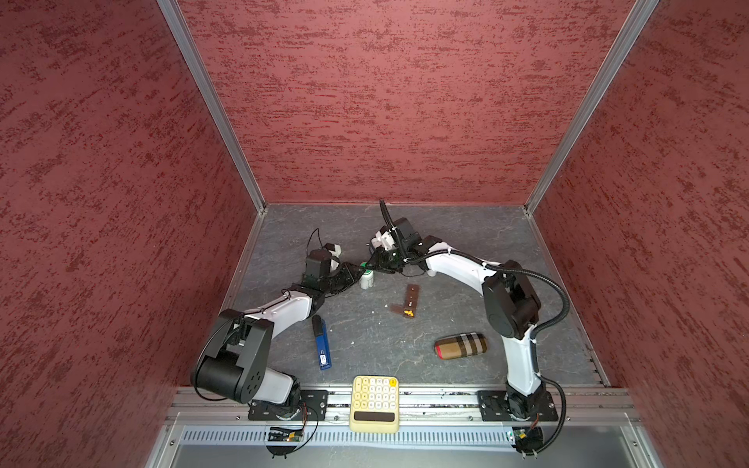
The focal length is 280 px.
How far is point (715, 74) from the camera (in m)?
0.574
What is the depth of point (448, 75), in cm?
83.8
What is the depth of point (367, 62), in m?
0.814
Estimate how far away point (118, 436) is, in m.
0.610
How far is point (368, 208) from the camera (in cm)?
124.1
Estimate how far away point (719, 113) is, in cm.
56.6
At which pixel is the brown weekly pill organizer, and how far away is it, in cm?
(408, 310), 92.6 cm
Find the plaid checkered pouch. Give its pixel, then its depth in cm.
(455, 346), 83.1 cm
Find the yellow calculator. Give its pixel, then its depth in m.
(375, 402), 0.743 m
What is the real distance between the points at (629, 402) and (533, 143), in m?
0.841
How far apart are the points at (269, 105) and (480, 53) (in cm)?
66.7
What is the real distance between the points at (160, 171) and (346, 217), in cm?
64.4
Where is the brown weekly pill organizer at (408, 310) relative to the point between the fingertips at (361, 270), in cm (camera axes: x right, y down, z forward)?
15.3, 13.1, 1.4
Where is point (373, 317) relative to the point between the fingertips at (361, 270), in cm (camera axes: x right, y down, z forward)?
3.9, 15.3, 1.1
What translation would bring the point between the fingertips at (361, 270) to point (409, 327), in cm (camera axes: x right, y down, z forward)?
15.2, 18.0, -0.7
